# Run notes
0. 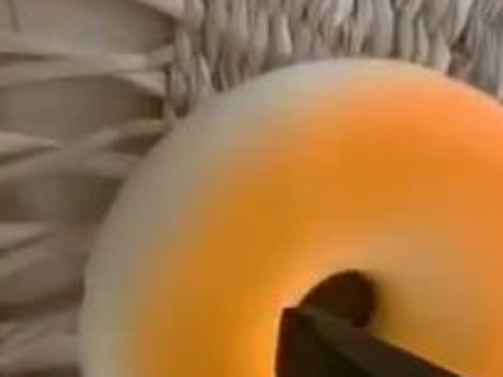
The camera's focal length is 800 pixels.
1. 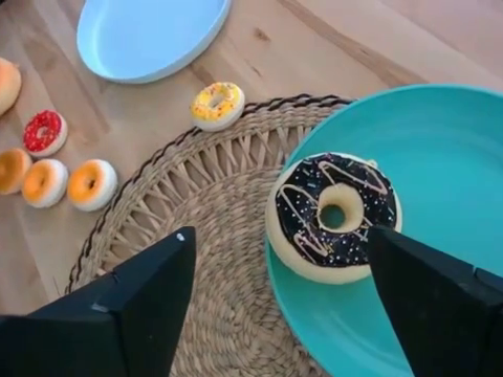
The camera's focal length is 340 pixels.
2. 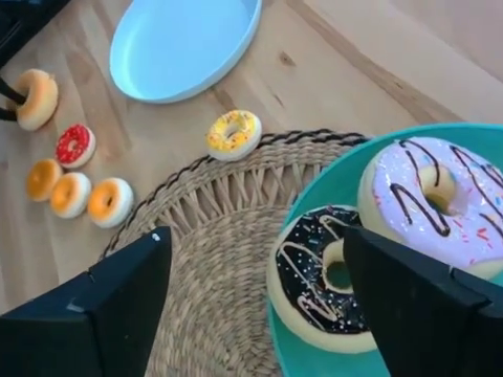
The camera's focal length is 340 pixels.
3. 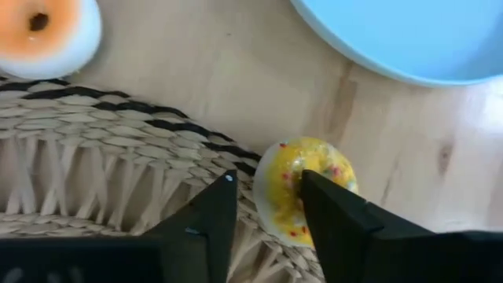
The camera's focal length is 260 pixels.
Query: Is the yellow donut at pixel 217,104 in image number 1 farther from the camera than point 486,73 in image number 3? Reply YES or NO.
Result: YES
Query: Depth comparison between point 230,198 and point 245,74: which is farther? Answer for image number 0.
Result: point 245,74
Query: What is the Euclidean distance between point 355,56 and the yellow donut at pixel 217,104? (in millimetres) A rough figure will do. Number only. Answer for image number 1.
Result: 123
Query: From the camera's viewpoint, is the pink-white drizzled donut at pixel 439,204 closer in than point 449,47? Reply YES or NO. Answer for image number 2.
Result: YES
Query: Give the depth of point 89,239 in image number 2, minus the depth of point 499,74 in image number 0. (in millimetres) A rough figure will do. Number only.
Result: 169
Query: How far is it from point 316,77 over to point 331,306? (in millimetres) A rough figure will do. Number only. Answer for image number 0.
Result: 37
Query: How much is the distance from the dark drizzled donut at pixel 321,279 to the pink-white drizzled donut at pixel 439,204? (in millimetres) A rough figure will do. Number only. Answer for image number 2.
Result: 73
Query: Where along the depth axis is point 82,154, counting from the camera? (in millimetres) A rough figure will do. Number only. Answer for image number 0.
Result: 136
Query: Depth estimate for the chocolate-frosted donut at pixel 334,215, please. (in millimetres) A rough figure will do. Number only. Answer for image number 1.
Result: 217
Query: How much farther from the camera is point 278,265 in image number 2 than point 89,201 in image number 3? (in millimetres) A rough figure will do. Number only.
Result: 82
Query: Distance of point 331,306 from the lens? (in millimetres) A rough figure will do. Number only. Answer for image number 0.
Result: 136
